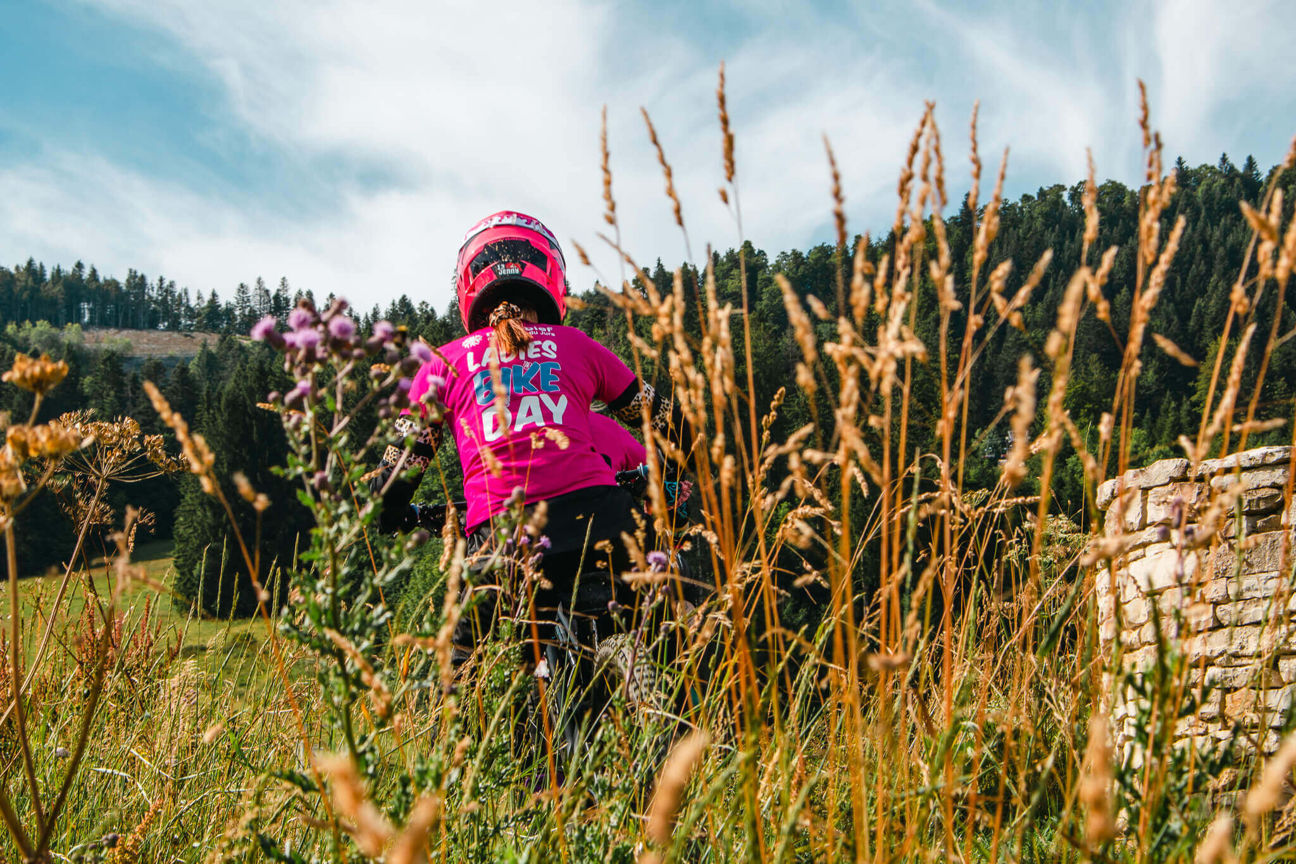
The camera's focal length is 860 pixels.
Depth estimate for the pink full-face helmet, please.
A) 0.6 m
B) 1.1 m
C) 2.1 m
C
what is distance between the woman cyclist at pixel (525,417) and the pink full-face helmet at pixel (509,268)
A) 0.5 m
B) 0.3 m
A
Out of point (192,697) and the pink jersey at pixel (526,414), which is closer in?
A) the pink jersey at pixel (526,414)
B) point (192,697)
B
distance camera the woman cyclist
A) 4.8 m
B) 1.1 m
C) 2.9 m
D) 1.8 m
D
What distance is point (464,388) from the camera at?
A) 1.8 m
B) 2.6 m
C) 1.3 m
A
